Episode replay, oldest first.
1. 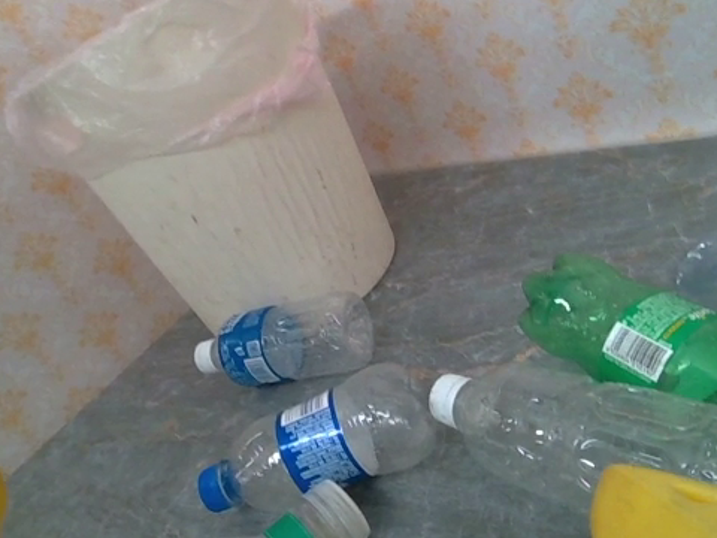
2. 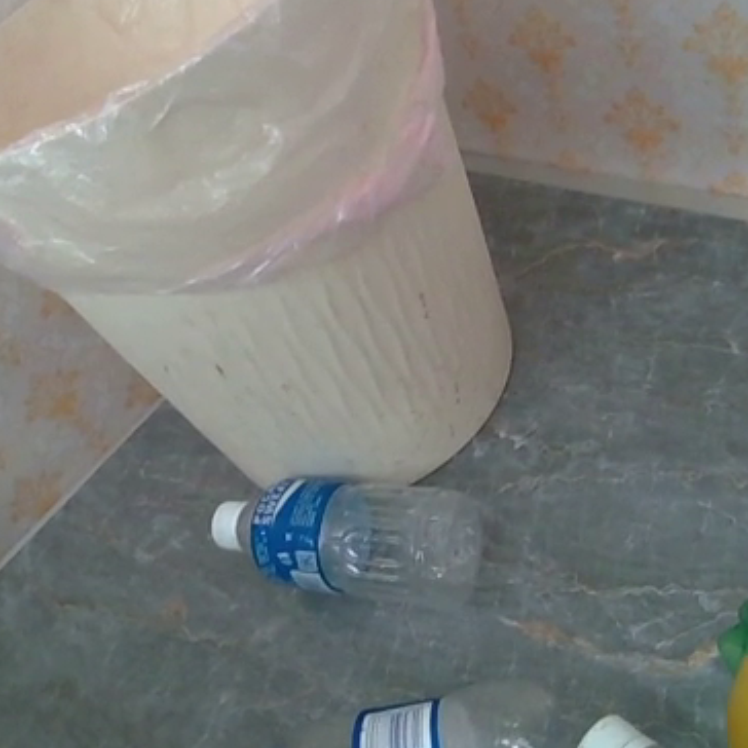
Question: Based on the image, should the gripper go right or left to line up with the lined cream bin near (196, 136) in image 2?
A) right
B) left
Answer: B) left

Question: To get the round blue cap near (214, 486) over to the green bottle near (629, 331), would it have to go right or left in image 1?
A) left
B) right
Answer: B) right

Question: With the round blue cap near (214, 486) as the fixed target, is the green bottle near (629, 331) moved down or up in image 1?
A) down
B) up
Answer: A) down

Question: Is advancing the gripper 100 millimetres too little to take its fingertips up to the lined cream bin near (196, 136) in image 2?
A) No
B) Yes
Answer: B) Yes

